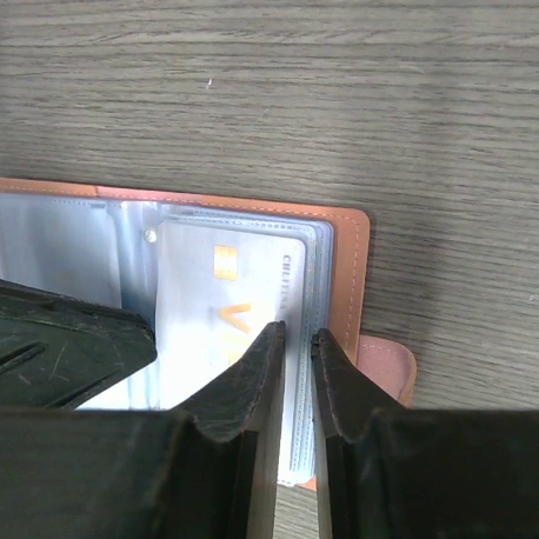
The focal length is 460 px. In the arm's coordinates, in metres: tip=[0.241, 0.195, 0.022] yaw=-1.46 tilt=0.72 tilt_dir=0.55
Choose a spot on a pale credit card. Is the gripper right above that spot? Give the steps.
Pale credit card: pixel (228, 281)
Spot straight below the gripper: (296, 337)
Gap right in the picture ≈ -0.023 m
Gap up in the picture ≈ 0.017 m
Picture right, in the arm's axes = (cos(yaw), sin(yaw)) = (cos(-1.46), sin(-1.46)) = (0.111, -0.994)
Picture up, in the arm's axes = (-sin(yaw), cos(yaw)) = (0.994, 0.111)
Move = gap right · picture right + gap up · picture up = -0.023 · (0.111, -0.994) + 0.017 · (0.994, 0.111) = (0.014, 0.025) m
New position = tip + move = (0.241, 0.195) + (0.014, 0.025) = (0.255, 0.220) m
Distance to move = √(0.014² + 0.025²) = 0.029 m
Lined up (within 0.02 m)? 0.029 ≥ 0.02, so no
